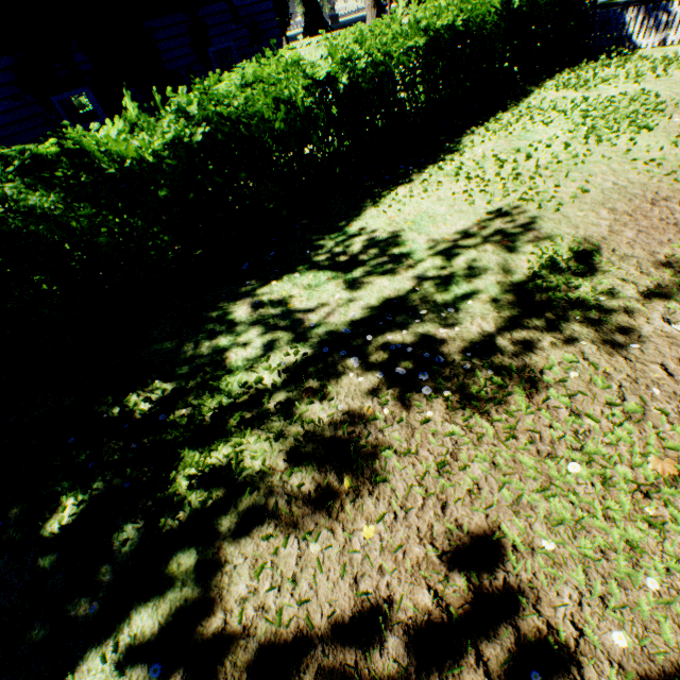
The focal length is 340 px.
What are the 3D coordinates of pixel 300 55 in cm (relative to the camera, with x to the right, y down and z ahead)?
(-76, -543, 650)

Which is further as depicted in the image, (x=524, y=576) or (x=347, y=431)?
(x=347, y=431)

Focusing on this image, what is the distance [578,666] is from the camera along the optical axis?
1.98 metres

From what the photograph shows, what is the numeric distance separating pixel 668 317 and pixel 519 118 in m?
6.84

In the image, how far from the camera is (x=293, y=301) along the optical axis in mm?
4926

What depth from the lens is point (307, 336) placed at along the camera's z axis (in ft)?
14.2

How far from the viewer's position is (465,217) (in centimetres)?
556

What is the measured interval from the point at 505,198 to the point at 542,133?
3029 mm

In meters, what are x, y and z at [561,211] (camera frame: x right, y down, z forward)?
(3.32, -1.92, 5.10)

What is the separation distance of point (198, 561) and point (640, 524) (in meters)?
3.25

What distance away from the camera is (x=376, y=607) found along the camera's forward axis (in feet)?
7.70

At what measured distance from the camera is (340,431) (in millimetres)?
3285

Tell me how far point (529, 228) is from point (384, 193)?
2957 millimetres

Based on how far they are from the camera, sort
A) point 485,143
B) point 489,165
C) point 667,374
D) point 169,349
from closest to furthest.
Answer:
point 667,374, point 169,349, point 489,165, point 485,143

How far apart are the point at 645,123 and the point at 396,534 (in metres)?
8.77

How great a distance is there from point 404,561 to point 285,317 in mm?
3192

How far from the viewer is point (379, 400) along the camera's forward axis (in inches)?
135

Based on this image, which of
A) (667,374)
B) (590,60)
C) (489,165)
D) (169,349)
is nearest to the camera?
(667,374)

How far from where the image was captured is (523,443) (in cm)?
286

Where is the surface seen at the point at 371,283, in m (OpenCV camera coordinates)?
(0.45, -0.81, 4.84)

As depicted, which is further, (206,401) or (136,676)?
(206,401)

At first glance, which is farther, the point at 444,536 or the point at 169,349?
the point at 169,349

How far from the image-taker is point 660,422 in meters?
2.76
